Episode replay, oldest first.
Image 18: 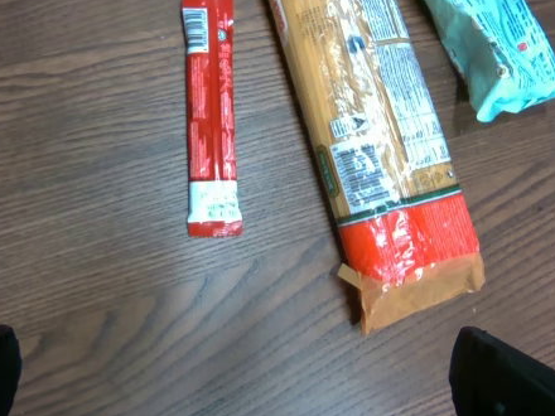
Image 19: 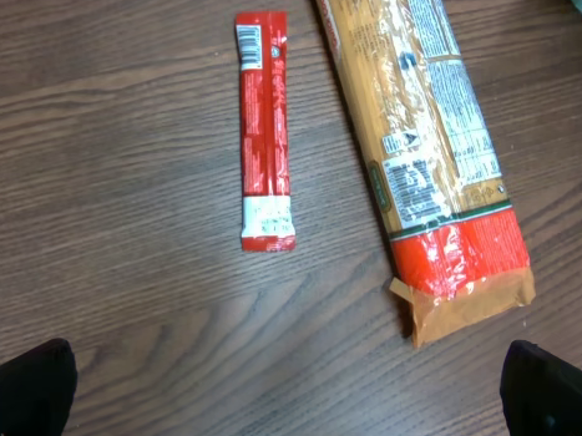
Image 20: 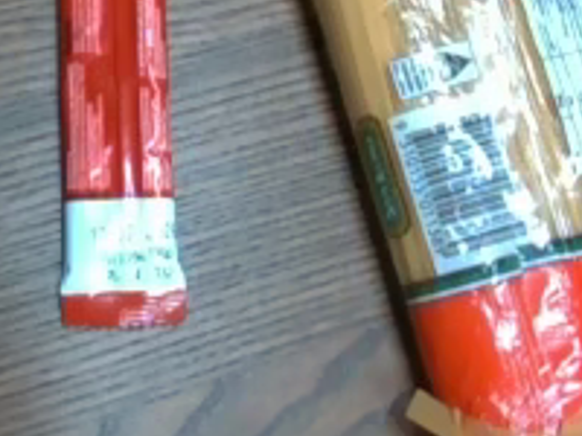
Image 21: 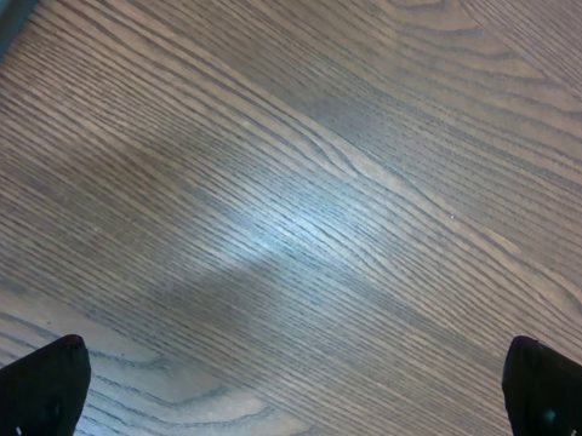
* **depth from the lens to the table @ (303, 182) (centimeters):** 23.6
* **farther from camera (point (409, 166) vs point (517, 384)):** point (409, 166)
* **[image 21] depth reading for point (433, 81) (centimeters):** 25.8
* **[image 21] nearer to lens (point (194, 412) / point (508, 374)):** point (508, 374)
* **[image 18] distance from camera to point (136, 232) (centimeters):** 24.0
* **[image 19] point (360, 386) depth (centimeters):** 25.5
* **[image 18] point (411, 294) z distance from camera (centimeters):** 26.1
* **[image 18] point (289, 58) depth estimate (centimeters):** 26.7
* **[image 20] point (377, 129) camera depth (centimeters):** 26.3
